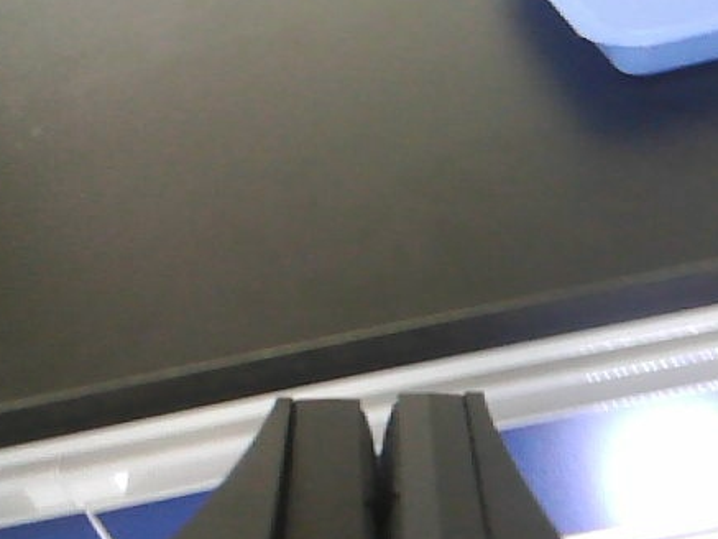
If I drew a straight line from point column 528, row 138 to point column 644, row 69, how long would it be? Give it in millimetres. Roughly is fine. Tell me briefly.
That's roughly 78 millimetres.
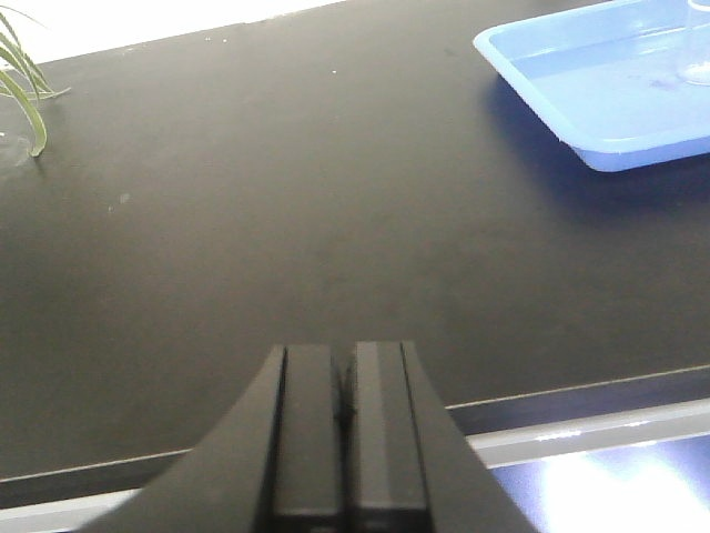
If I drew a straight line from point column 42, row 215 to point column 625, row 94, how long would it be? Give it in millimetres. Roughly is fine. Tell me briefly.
That's roughly 482 millimetres.
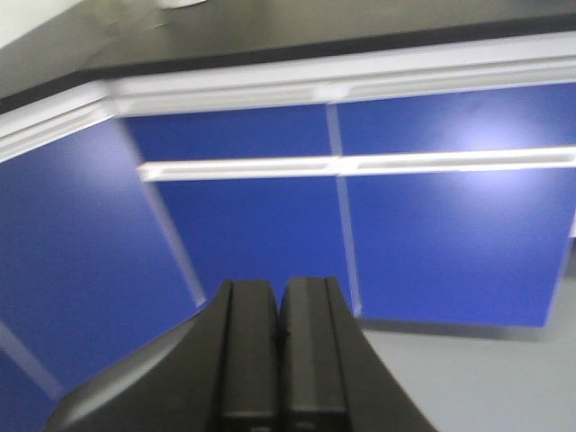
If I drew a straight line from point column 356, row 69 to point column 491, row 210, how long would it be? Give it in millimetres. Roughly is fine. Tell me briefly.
That's roughly 354 millimetres.
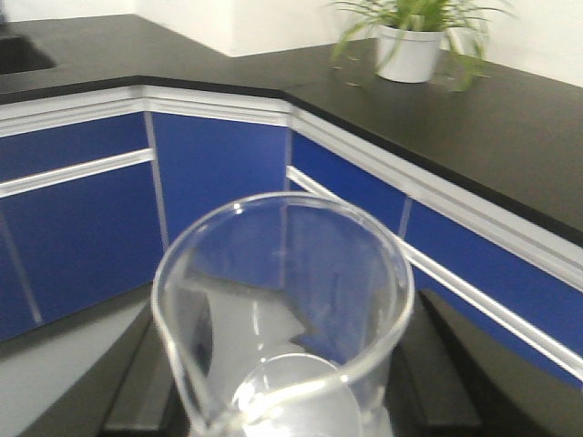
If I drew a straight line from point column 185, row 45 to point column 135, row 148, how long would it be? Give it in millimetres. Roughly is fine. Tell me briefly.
That's roughly 388 millimetres.
